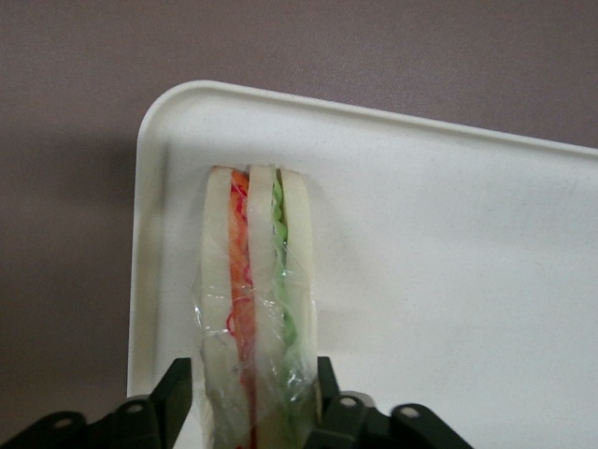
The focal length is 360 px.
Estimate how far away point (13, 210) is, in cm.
19.3
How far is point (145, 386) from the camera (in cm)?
21.8
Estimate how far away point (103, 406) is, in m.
0.224
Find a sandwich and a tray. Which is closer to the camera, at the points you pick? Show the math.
Sandwich: pixel (256, 306), depth ≈ 13.6 cm
Tray: pixel (455, 233), depth ≈ 20.5 cm
Compare the depths: 13.6 < 20.5
Closer: sandwich
